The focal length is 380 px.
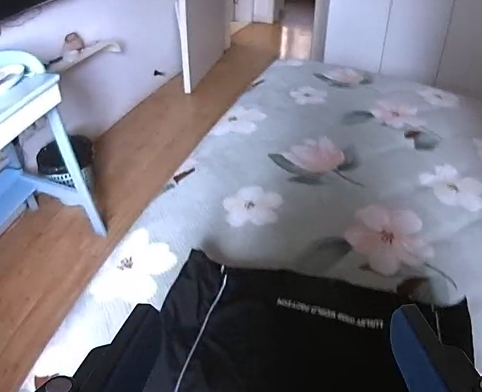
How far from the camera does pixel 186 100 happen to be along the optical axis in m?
2.503

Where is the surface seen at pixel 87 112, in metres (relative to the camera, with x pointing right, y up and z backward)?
(-0.893, 0.476, -1.998)

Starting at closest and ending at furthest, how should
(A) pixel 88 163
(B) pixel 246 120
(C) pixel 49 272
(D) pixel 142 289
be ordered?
(D) pixel 142 289
(B) pixel 246 120
(C) pixel 49 272
(A) pixel 88 163

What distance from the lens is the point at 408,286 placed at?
691mm

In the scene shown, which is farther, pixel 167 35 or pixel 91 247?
pixel 167 35

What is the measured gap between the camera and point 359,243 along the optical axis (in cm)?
78.5

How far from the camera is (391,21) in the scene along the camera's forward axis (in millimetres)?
1906

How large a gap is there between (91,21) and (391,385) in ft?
6.795

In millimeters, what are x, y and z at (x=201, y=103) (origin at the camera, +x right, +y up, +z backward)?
(-273, 618, -2463)

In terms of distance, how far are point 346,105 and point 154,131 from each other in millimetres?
1289

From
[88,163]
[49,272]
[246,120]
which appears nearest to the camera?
[246,120]

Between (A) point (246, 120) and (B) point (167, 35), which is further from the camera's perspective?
(B) point (167, 35)

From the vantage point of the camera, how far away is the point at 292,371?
489 millimetres

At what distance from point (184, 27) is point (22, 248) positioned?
1.679 m

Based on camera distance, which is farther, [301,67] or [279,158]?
[301,67]

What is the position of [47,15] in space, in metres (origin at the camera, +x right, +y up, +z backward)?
(-0.947, 0.857, -1.467)

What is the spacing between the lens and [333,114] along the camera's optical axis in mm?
1220

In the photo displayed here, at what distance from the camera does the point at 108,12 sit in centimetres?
185.7

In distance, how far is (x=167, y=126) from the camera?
2.239 meters

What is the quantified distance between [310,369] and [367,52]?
2080 mm

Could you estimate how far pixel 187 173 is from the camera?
0.975m

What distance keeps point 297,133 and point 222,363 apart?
0.773m

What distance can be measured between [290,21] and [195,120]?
269.9 cm
